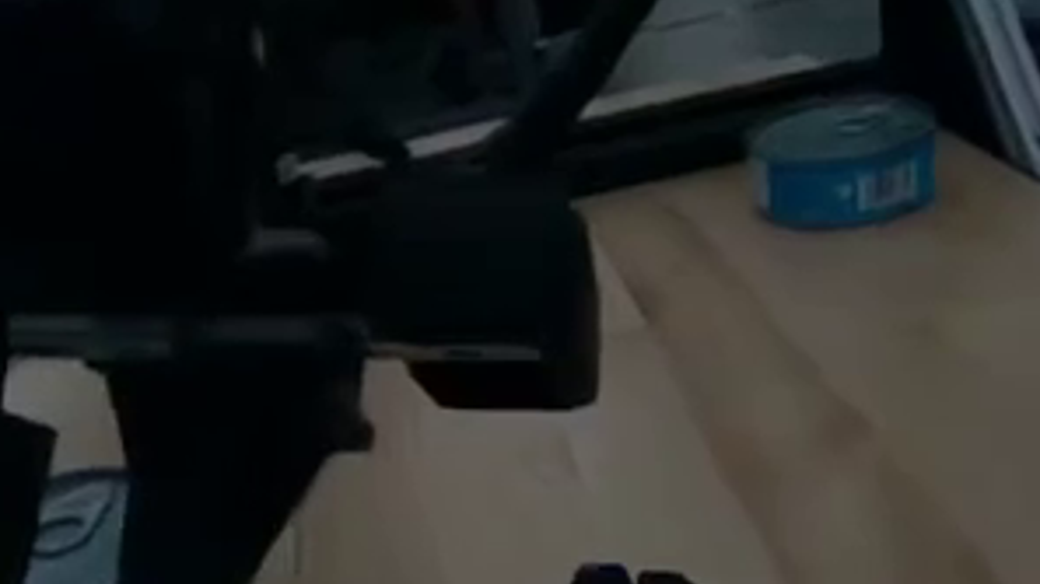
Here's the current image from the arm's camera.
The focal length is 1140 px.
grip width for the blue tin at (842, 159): 7.7 cm
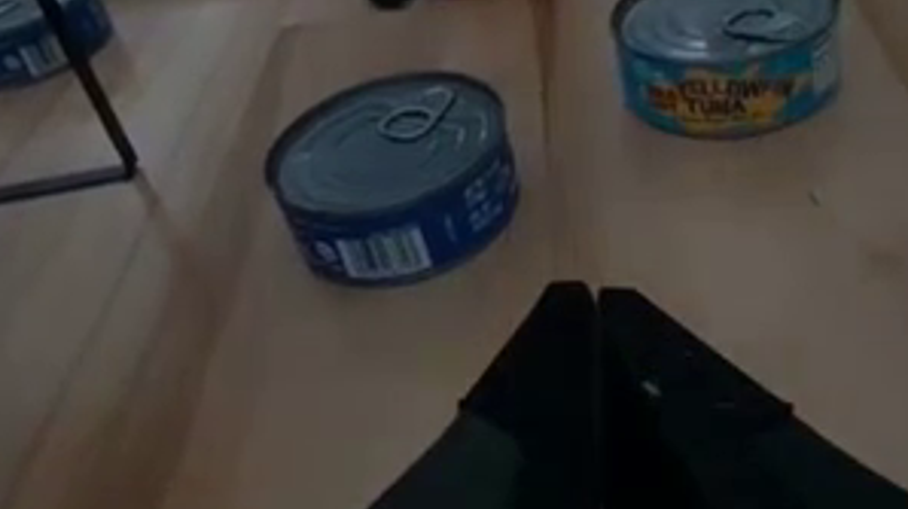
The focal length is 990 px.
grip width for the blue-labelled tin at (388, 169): 7.6 cm
